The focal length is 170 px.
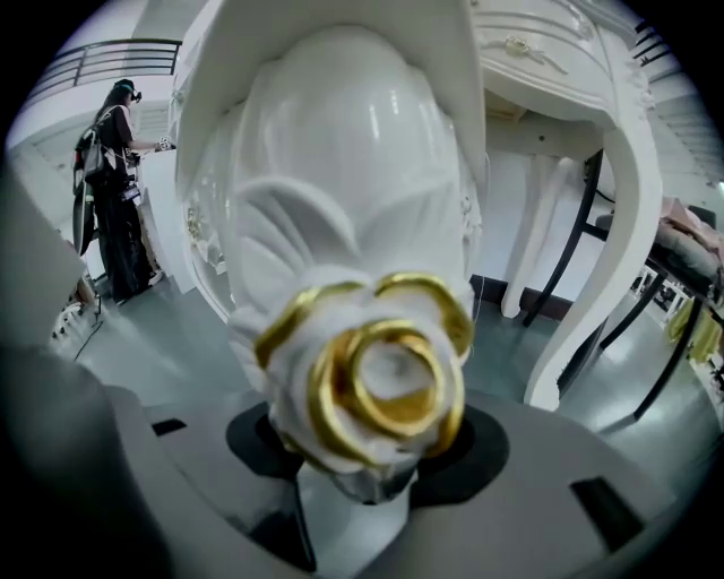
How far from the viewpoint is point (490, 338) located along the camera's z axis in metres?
0.48

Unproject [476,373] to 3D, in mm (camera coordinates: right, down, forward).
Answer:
(307, 217, 389)

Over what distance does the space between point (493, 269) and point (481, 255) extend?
0.257ft

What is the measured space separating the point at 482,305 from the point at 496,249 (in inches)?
8.80

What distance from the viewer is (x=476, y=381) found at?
0.37m

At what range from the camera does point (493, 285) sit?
575 millimetres

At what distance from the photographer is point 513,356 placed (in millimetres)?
413

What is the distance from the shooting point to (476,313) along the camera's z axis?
1.868 feet

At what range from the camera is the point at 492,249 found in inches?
20.81

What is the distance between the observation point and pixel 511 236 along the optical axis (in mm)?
476

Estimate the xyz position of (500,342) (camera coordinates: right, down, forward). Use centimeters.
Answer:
(45.2, 15.9, 46.4)

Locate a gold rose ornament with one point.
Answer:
[378, 378]

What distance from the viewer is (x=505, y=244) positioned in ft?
1.64
